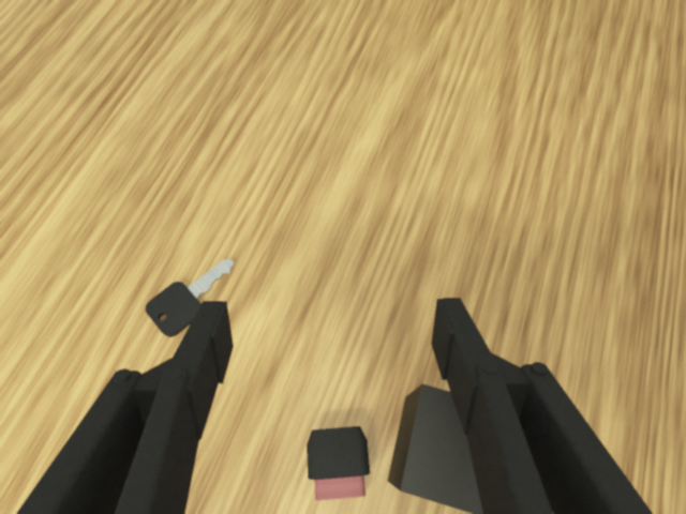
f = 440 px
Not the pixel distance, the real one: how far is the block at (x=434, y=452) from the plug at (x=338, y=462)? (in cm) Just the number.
5.1
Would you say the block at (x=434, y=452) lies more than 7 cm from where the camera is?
yes
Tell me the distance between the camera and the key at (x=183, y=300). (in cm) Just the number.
22.5
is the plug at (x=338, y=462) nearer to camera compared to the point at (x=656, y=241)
yes
